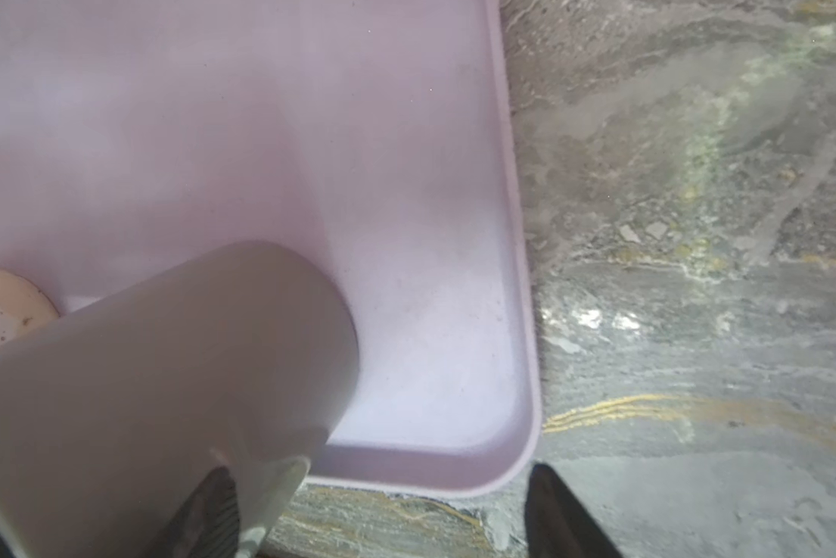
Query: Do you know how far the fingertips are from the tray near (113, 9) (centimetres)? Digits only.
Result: 18.3
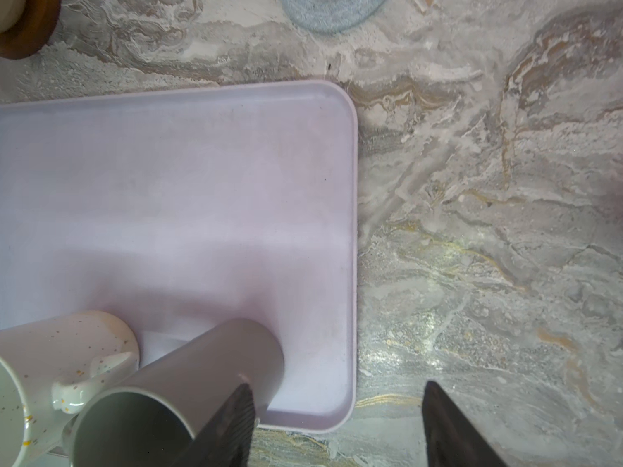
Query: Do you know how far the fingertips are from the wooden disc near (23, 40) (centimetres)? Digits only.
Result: 41.1
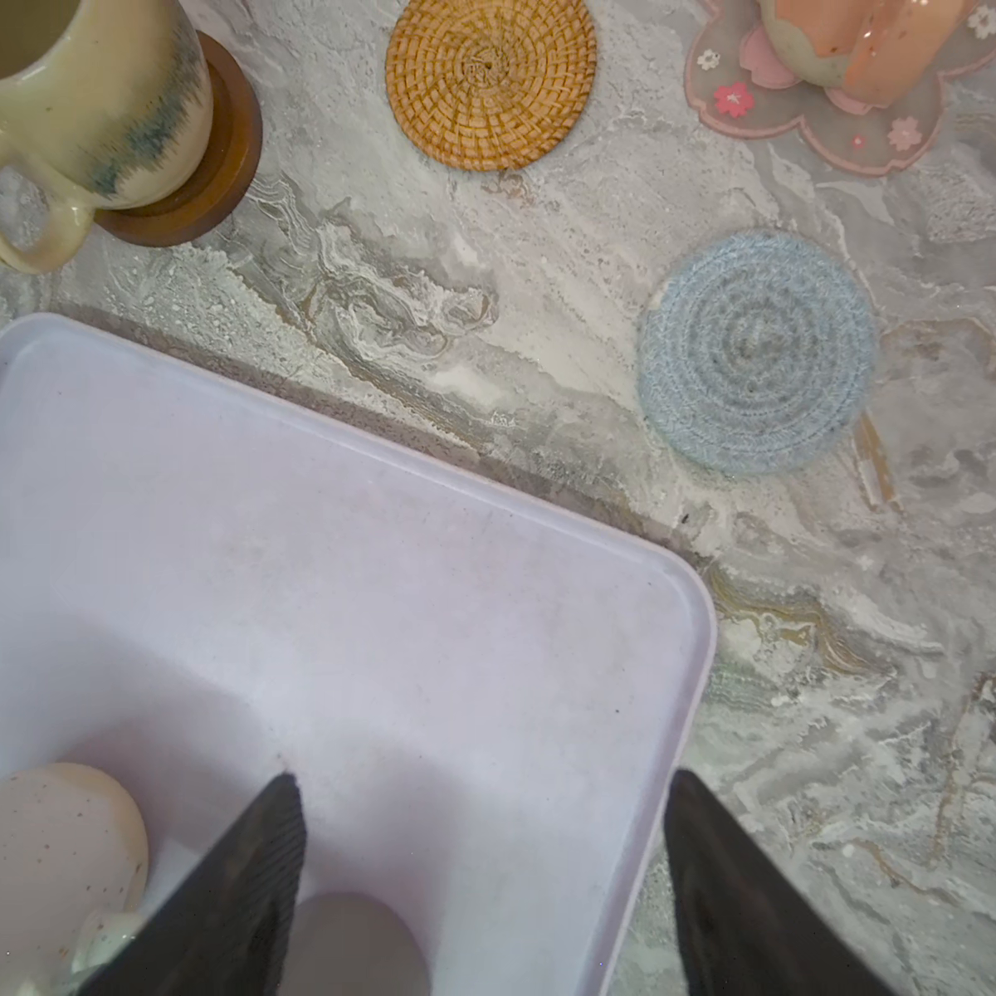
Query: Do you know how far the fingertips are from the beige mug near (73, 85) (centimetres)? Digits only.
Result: 27.0
